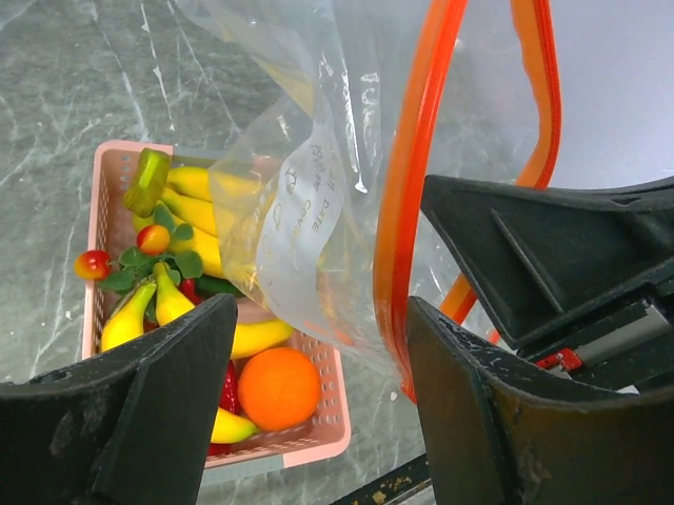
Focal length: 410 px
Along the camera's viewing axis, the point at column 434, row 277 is 56.9 centimeters out.
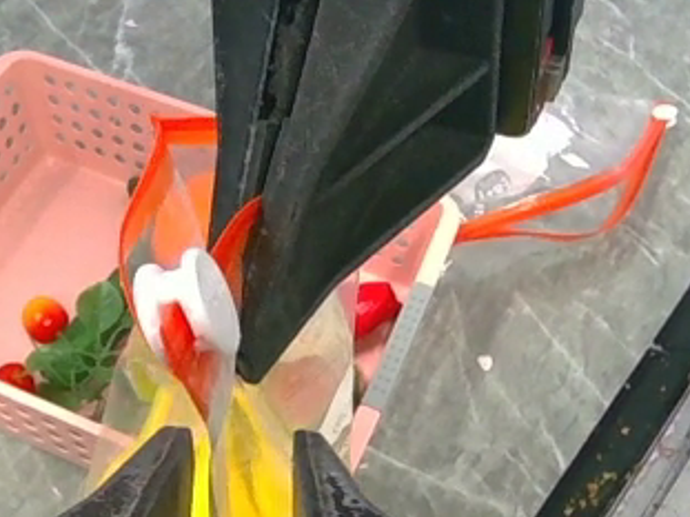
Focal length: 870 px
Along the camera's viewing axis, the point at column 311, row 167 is 15.5 centimeters out.
